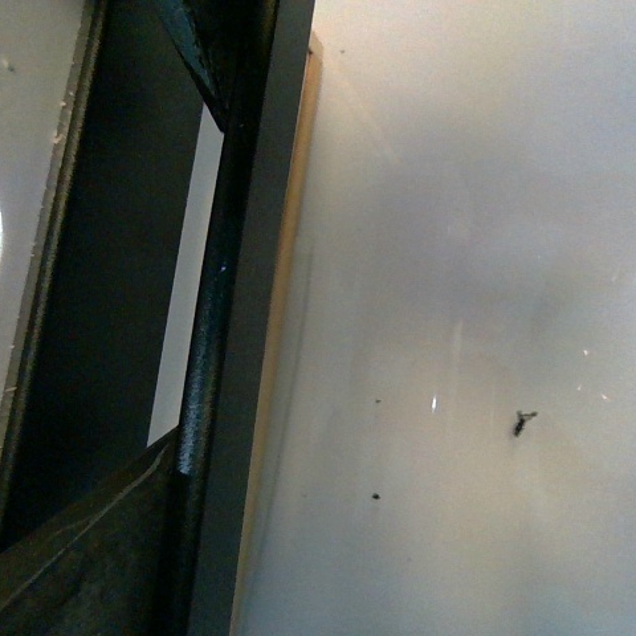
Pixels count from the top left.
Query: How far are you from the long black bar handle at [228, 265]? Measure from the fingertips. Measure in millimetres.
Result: 49 mm
